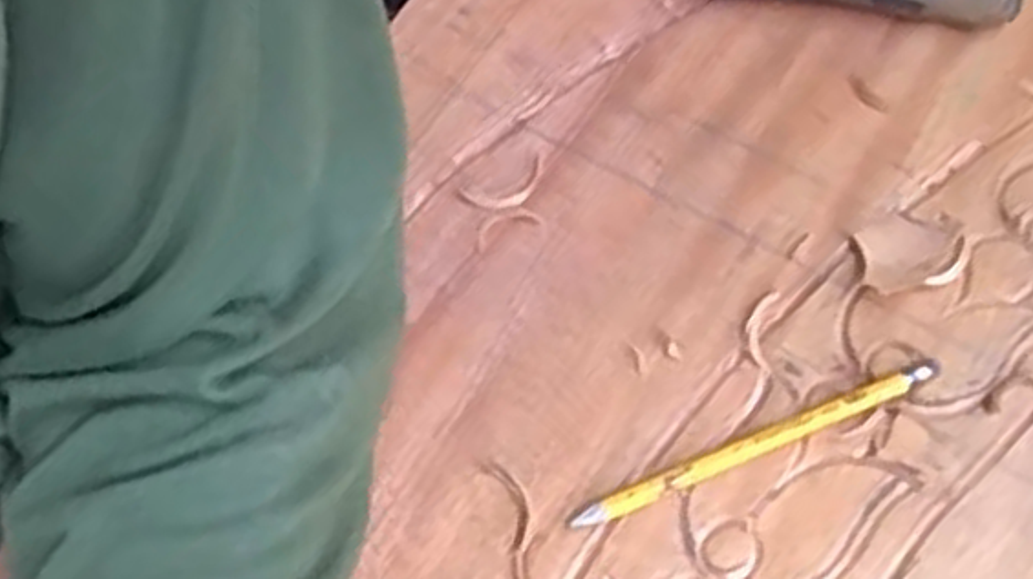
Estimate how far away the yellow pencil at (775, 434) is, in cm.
43.2
